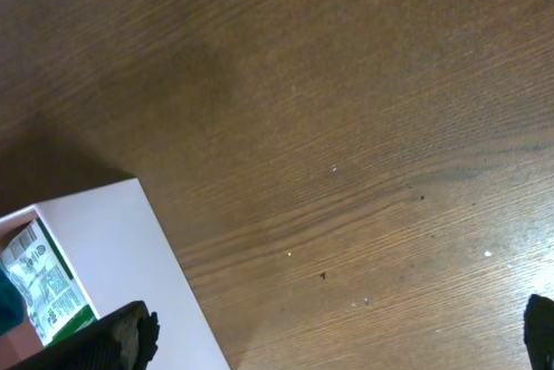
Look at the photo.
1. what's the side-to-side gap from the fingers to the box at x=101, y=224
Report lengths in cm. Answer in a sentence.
Laterally, the box at x=101, y=224 lies away from the gripper tips by 14.5 cm left.
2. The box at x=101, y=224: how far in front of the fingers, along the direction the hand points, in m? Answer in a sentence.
Counting only the direction the gripper points, the box at x=101, y=224 is ahead of the jaw tips by 0.129 m.
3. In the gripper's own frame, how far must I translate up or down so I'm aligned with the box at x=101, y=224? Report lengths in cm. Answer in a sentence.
For the arm to point straight at the box at x=101, y=224, its up/down shift in gripper coordinates is 4.6 cm down.
